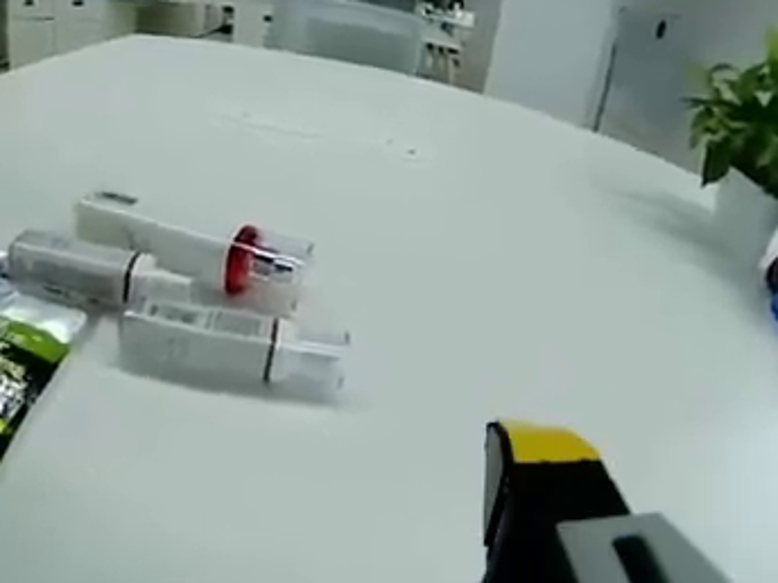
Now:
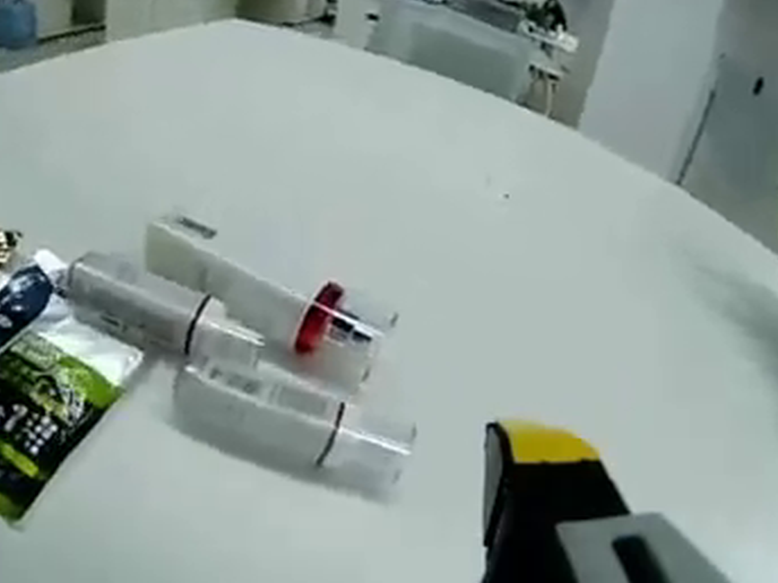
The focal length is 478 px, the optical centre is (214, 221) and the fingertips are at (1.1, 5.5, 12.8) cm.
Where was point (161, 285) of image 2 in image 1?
[93, 250]
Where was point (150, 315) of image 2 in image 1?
[87, 275]
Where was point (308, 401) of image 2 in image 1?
[243, 322]
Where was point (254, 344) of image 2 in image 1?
[186, 284]
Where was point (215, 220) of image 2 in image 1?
[135, 191]
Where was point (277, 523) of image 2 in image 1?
[233, 441]
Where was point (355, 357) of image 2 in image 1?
[281, 289]
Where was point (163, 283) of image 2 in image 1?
[95, 248]
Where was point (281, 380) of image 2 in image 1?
[216, 310]
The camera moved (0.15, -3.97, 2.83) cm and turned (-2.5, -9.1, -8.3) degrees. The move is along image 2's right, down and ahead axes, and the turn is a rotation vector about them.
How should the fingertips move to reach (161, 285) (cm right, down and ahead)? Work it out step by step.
In image 1: (93, 250)
Lens distortion: small
With the camera's turn undone = (93, 250) rotated by (2.5, 9.1, 8.3) degrees = (170, 217)
Parallax in y = 217 - 285 = -68 px
Pixels from centre = 217 - 221 = -4 px
Depth = (focal length * move down - pixels from centre * move ahead) / parallax = (478 * (-3.97) - (-4) * 2.83) / (-68) = (-1897.66 - (-11.32)) / (-68) = -1886.34 / (-68) = 27.7 cm
Right of the camera = (x - centre x) * depth / focal length = (161 - 214) * 27.7 / 478 = -3.1 cm
Down from the camera = (y - centre y) * depth / focal length = (285 - 221) * 27.7 / 478 = 3.7 cm
Offset = (right, down, depth) - fingertips = (-3.1, 3.7, 27.7) - (1.1, 5.5, 12.8) = (-4.2, -1.8, 14.9) cm
If I closed now, would that point be between the fingertips? no
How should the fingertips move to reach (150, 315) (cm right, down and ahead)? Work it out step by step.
In image 1: (87, 275)
Lens distortion: small
With the camera's turn undone = (87, 275) rotated by (2.5, 9.1, 8.3) degrees = (161, 240)
Parallax in y = 240 - 315 = -75 px
Pixels from centre = 240 - 221 = 19 px
Depth = (focal length * move down - pixels from centre * move ahead) / parallax = (478 * (-3.97) - 19 * 2.83) / (-75) = (-1897.66 - 53.77) / (-75) = -1951.43 / (-75) = 26.0 cm
Right of the camera = (x - centre x) * depth / focal length = (150 - 214) * 26.0 / 478 = -3.5 cm
Down from the camera = (y - centre y) * depth / focal length = (315 - 221) * 26.0 / 478 = 5.1 cm
Offset = (right, down, depth) - fingertips = (-3.5, 5.1, 26.0) - (1.1, 5.5, 12.8) = (-4.6, -0.4, 13.2) cm
If I closed now, would that point be between the fingertips? no
